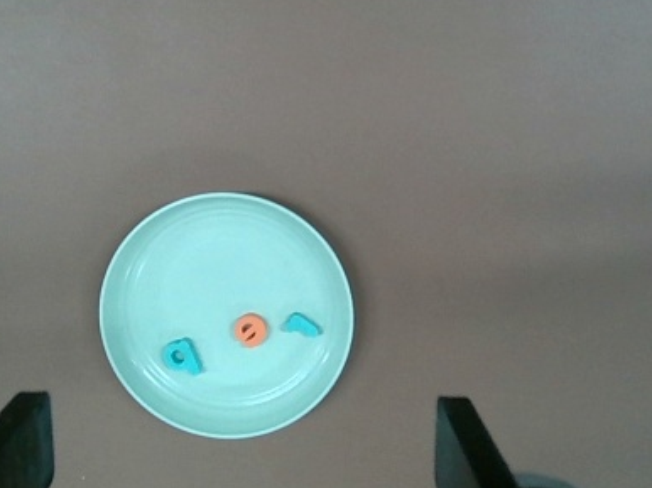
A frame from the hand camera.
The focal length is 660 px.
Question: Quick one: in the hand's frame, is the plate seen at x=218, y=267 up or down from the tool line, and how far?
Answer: 5.6 centimetres down

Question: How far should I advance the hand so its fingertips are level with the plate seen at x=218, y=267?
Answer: approx. 35.3 centimetres

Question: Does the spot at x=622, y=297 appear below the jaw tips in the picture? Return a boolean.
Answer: false

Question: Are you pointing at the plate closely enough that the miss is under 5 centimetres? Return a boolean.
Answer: false

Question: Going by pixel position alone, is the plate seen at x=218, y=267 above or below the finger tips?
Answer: above

